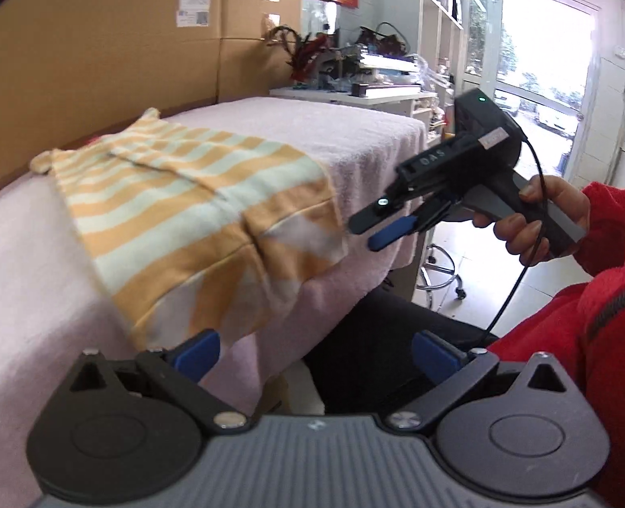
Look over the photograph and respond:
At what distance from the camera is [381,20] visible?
0.90 m

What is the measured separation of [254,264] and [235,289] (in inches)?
0.72

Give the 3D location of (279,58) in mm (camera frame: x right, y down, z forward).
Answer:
(-86, -506, 655)

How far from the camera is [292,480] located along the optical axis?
0.04 meters

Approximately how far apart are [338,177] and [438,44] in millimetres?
1374

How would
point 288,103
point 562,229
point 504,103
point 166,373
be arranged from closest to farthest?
point 166,373, point 562,229, point 288,103, point 504,103

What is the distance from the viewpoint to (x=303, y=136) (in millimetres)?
311

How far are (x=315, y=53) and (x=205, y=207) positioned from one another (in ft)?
2.06

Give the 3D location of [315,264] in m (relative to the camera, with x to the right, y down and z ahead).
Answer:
(0.002, 0.008, 0.227)

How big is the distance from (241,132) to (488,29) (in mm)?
2095

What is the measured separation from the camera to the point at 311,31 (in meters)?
0.74

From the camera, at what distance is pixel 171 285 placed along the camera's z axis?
0.456ft

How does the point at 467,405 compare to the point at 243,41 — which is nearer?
the point at 467,405

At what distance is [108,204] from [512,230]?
12.55 inches

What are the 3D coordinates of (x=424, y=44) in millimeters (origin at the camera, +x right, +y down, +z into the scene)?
(467, -891, 980)

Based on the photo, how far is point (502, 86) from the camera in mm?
1497

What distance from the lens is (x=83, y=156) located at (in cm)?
28.7

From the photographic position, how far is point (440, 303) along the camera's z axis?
3.271 ft

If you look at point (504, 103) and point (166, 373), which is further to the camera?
point (504, 103)

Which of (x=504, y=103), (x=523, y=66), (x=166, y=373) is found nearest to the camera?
(x=166, y=373)

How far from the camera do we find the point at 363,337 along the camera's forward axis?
0.33 metres

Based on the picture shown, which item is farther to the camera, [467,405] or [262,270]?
[262,270]

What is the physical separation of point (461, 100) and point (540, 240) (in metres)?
0.14
